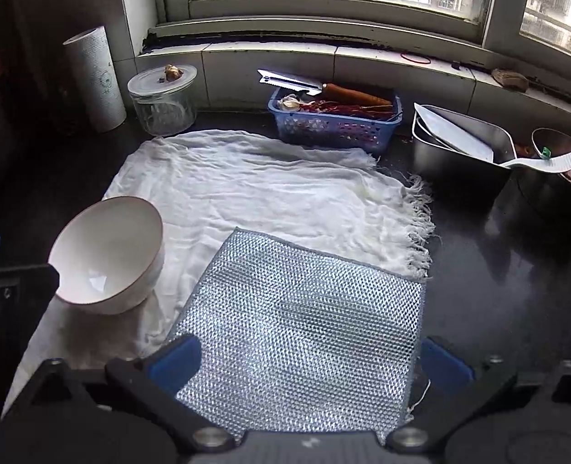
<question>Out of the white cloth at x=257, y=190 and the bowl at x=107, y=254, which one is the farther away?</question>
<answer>the white cloth</answer>
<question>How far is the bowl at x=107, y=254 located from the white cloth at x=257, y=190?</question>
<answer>0.174 m</answer>
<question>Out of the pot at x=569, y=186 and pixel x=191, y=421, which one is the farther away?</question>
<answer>the pot at x=569, y=186</answer>
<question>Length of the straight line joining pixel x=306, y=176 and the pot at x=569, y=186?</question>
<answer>0.320 m</answer>
